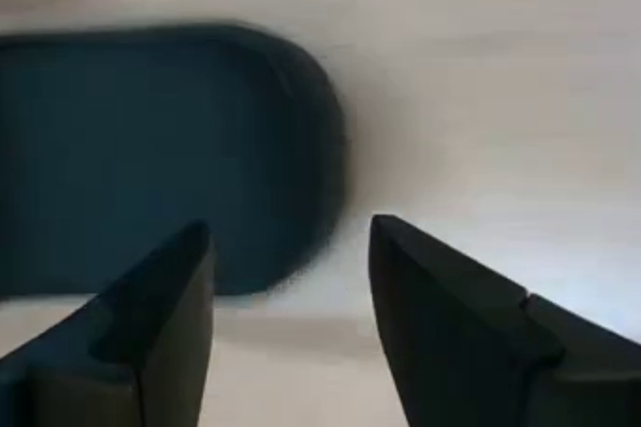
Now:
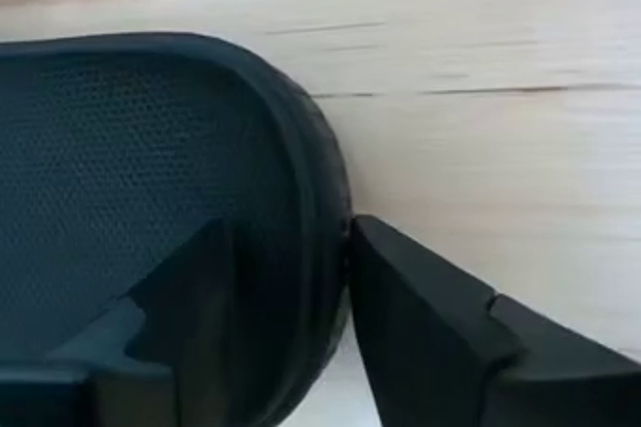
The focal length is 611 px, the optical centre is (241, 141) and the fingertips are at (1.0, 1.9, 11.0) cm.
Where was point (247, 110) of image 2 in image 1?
[270, 89]
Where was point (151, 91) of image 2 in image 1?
[204, 71]
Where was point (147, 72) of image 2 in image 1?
[202, 56]
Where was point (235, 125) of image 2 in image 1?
[262, 99]
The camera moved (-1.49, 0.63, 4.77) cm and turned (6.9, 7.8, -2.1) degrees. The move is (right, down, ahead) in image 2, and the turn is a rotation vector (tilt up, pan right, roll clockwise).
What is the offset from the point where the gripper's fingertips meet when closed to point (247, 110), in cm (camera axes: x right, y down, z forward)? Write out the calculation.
Same point in image 1: (270, 89)
Lens distortion: small
Corrected for the turn = (270, 89) rotated by (-6.9, -7.8, 2.1) degrees = (187, 162)
Shift in x = 187 - 247 = -60 px
Pixels from centre = 187 - 241 = -54 px
Depth = (focal length * move right - pixels from centre * move ahead) / shift = (611 * (-1.49) - (-54) * 4.77) / (-60) = (-910.39 - (-257.58)) / (-60) = -652.81 / (-60) = 10.9 cm
Right of the camera = (x - centre x) * depth / focal length = (247 - 241) * 10.9 / 611 = 0.1 cm
Down from the camera = (y - centre y) * depth / focal length = (110 - 141) * 10.9 / 611 = -0.6 cm
From the fingertips = (right, down, depth) - fingertips = (0.1, -0.6, 10.9) - (1.0, 1.9, 11.0) = (-0.9, -2.5, -0.1) cm
If I closed now, would that point be between the fingertips? no
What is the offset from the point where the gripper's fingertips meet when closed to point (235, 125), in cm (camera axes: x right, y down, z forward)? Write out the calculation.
Same point in image 1: (262, 99)
Lens distortion: small
Corrected for the turn = (262, 99) rotated by (-6.9, -7.8, 2.1) degrees = (179, 172)
Shift in x = 179 - 235 = -56 px
Pixels from centre = 179 - 241 = -62 px
Depth = (focal length * move right - pixels from centre * move ahead) / shift = (611 * (-1.49) - (-62) * 4.77) / (-56) = (-910.39 - (-295.74)) / (-56) = -614.65 / (-56) = 11.0 cm
Right of the camera = (x - centre x) * depth / focal length = (235 - 241) * 11.0 / 611 = -0.1 cm
Down from the camera = (y - centre y) * depth / focal length = (125 - 141) * 11.0 / 611 = -0.3 cm
From the fingertips = (right, down, depth) - fingertips = (-0.1, -0.3, 11.0) - (1.0, 1.9, 11.0) = (-1.1, -2.2, 0.0) cm
If I closed now, would that point be between the fingertips? no
